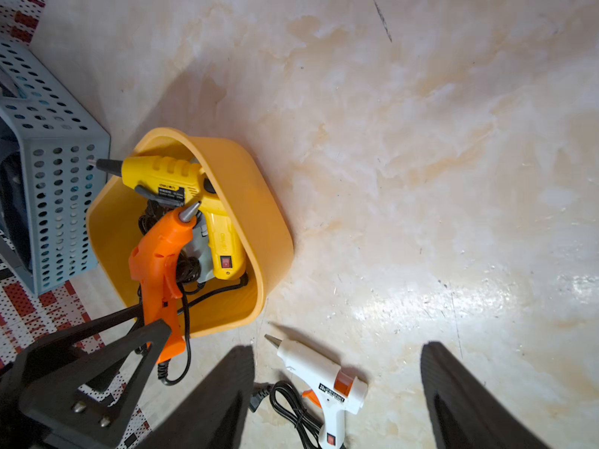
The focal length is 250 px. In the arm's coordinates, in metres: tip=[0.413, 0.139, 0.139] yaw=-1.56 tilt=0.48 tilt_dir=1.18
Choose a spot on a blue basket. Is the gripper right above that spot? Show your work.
Blue basket: pixel (61, 186)
Spot straight below the gripper: (402, 245)
Error right in the picture ≈ -0.409 m
Error up in the picture ≈ 0.025 m
Picture right, in the arm's axes = (cos(yaw), sin(yaw)) = (cos(-1.56), sin(-1.56)) = (0.011, -1.000)
Picture up, in the arm's axes = (-sin(yaw), cos(yaw)) = (1.000, 0.011)
Move = error right × picture right + error up × picture up = -0.409 × (0.011, -1.000) + 0.025 × (1.000, 0.011) = (0.021, 0.409) m
Target = tip + move = (0.413, 0.139) + (0.021, 0.409) = (0.434, 0.548) m
Length of the move = √(0.021² + 0.409²) = 0.410 m
Lined up (within 0.02 m)? 0.410 ≥ 0.02, so no
